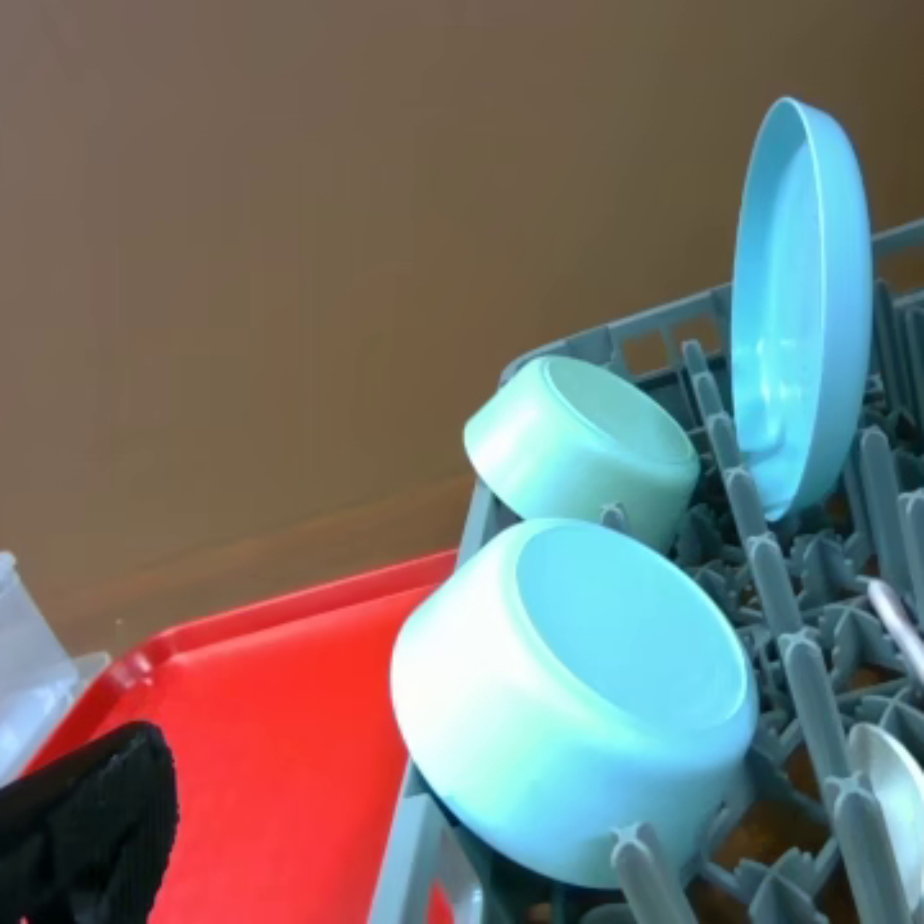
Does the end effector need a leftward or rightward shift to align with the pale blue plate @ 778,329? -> right
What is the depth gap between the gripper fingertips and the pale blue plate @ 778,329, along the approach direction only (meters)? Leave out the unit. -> 0.359
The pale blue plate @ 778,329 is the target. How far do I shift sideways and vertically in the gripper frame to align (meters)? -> 0.108 to the right, 0.049 down
